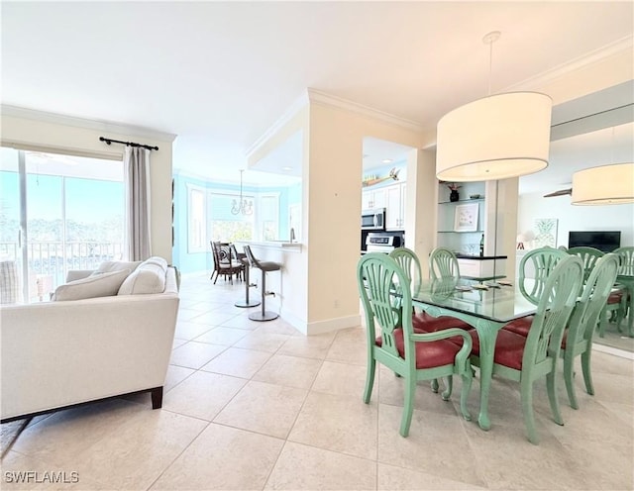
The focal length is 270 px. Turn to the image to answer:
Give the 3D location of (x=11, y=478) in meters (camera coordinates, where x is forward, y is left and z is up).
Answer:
(1.25, 1.41, -1.08)

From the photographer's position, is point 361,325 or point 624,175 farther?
point 361,325

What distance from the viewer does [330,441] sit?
59.0 inches

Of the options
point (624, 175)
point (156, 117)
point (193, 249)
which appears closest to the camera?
point (624, 175)

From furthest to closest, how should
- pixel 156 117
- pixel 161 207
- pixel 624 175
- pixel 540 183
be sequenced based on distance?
pixel 161 207, pixel 156 117, pixel 540 183, pixel 624 175

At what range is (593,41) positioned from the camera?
83.8 inches

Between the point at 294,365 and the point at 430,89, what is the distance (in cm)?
309

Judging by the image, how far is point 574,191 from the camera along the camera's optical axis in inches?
99.7

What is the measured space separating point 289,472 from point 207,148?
5127 millimetres

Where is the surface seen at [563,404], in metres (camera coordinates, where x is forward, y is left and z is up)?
(1.84, -1.68, -1.09)

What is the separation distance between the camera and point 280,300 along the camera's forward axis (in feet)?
12.4

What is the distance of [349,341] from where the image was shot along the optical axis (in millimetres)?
2926

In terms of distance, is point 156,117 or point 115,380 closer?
point 115,380

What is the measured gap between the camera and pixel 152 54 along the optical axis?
7.53 ft

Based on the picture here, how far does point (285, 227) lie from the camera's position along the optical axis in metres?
8.52

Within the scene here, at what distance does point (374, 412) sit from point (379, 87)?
117 inches

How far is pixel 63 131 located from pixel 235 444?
14.8ft

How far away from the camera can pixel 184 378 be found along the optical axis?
7.04ft

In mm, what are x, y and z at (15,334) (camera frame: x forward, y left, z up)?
(1405, 1570, -461)

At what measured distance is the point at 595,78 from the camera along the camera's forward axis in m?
2.34

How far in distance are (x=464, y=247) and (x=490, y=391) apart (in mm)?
2505

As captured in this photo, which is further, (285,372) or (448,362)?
(285,372)

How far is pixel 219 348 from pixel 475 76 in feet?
12.0
